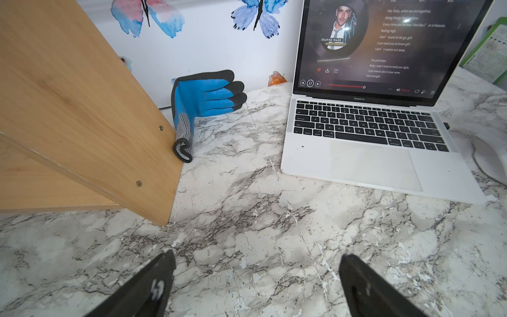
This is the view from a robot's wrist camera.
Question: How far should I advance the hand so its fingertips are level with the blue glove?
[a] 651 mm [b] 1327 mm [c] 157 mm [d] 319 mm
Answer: [d] 319 mm

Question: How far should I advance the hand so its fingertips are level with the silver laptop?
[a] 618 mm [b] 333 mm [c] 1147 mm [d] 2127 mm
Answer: [b] 333 mm

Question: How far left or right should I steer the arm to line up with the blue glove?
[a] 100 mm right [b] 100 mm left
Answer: [b] 100 mm left

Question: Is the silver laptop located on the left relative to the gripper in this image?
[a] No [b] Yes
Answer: [a] No

